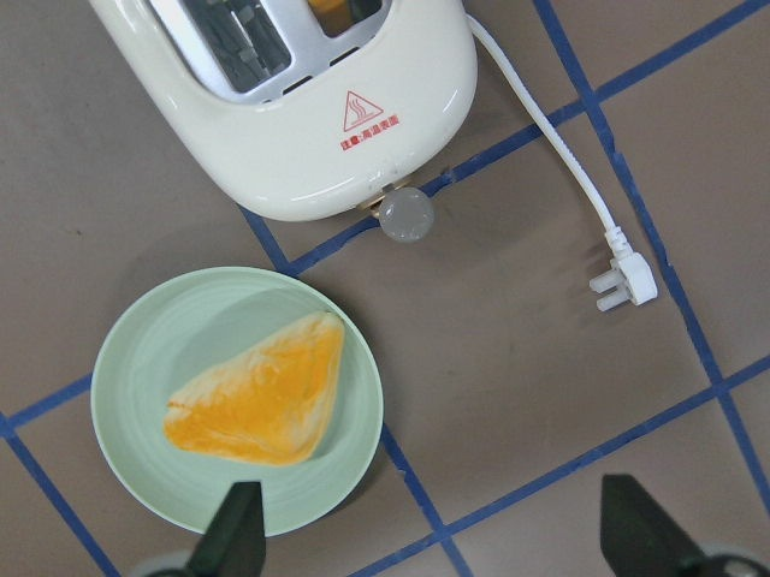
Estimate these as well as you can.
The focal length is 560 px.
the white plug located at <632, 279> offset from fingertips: right 15.4 cm, up 4.4 cm, forward 22.2 cm
